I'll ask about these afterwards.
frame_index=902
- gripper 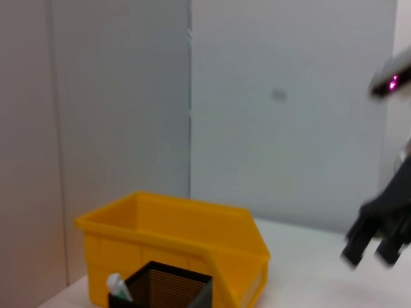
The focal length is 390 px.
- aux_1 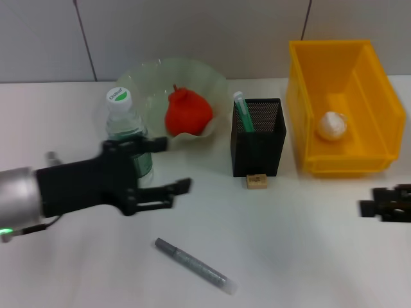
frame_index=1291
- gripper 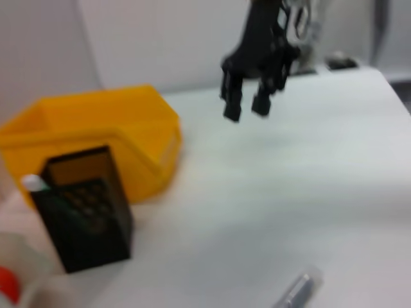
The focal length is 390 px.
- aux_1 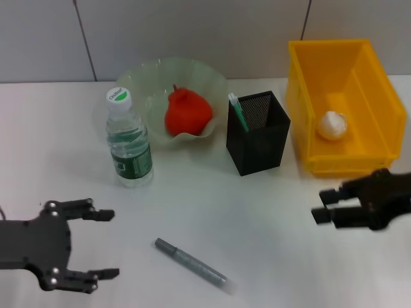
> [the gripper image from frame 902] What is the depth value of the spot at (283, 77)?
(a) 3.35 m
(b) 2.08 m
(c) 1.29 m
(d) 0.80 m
d
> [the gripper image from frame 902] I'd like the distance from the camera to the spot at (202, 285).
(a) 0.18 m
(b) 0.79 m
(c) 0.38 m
c
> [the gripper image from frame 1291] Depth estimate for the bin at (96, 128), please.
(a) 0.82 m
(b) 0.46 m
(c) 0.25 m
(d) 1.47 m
b
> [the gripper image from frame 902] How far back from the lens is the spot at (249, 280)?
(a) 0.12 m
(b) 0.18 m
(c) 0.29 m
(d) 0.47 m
d
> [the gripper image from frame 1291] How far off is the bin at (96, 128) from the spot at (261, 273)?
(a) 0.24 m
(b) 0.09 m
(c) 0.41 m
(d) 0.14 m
a
